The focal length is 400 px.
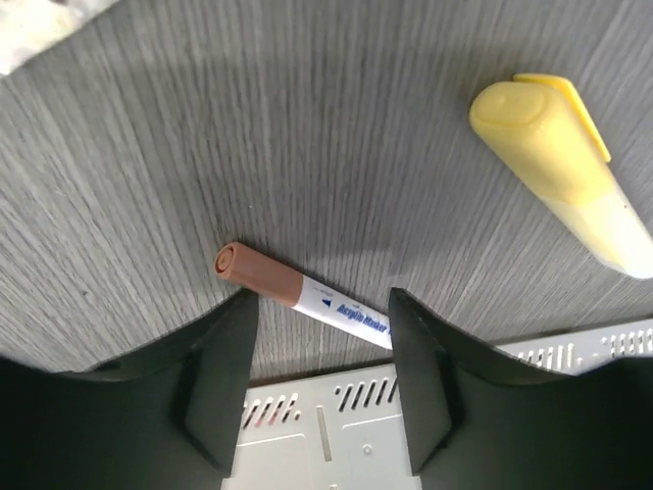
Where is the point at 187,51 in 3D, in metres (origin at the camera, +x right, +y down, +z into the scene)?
(-0.029, -0.040, 0.081)

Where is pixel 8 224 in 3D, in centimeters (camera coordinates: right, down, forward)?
(-8.5, -0.5, 10.5)

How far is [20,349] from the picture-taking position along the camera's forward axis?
0.492 feet

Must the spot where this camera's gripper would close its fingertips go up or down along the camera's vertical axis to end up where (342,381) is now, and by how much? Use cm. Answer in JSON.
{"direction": "down", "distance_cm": 5.3}

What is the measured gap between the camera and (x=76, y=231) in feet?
0.366

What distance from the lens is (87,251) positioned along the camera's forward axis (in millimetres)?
118

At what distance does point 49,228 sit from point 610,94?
16.0 centimetres

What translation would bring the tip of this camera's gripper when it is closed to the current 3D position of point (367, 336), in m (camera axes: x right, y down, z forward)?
(0.020, 0.022, 0.024)

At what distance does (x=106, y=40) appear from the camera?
7.7 cm

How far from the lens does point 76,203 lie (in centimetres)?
10.4

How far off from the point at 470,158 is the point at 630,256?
0.250ft

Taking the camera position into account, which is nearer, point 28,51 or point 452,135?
point 28,51

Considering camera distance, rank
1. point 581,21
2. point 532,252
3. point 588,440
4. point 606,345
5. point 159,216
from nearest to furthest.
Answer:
point 588,440 < point 581,21 < point 159,216 < point 532,252 < point 606,345

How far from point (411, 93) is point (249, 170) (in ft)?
0.151

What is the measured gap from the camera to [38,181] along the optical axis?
9.7 centimetres

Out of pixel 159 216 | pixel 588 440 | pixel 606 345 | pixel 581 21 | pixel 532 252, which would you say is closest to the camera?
pixel 588 440

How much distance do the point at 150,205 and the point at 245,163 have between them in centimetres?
2.9

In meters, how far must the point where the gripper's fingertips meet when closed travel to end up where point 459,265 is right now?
0.059

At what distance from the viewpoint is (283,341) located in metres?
0.183

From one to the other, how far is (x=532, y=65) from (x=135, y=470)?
121mm

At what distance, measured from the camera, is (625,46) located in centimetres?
10.0

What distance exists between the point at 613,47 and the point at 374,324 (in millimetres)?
122

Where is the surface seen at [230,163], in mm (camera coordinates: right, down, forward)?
(-26, -21, 104)

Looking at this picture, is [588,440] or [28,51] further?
[28,51]

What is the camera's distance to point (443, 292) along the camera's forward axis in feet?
0.582

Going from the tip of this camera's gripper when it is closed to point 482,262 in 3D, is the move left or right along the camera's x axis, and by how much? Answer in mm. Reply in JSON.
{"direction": "right", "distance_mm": 66}

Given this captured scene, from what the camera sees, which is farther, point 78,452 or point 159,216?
point 159,216
